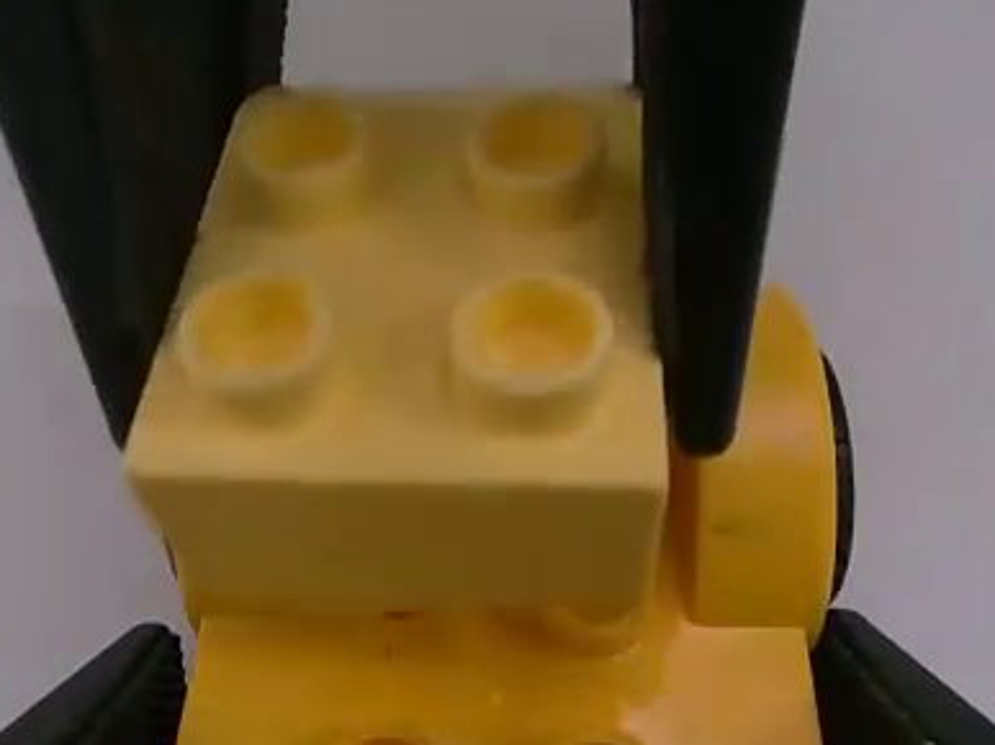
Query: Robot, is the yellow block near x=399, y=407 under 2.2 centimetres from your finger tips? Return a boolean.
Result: False
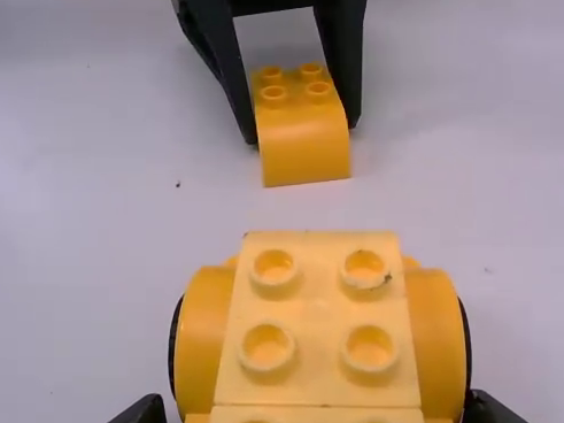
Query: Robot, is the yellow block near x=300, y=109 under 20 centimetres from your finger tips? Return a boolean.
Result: True
